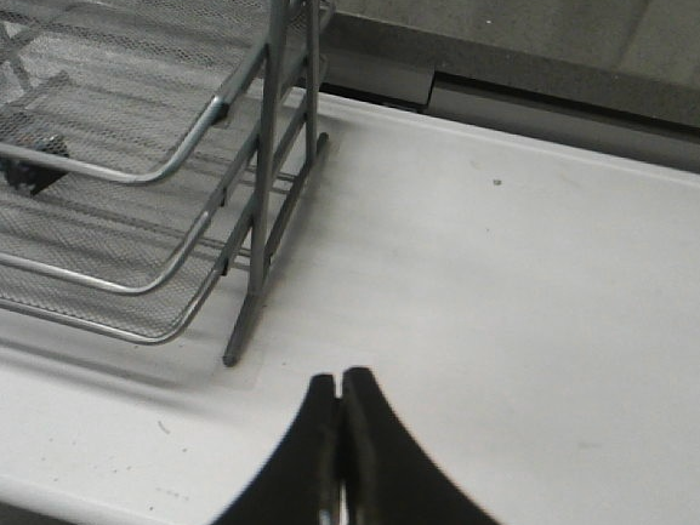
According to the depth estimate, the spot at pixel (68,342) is 41 centimetres from the camera.
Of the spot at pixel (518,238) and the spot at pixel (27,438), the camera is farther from the spot at pixel (518,238).
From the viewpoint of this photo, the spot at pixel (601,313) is 48 centimetres away.
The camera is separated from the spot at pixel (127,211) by 48 centimetres.
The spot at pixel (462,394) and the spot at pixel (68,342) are 27 centimetres apart.
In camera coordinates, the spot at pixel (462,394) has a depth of 42 centimetres.
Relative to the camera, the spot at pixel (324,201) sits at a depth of 54 centimetres.
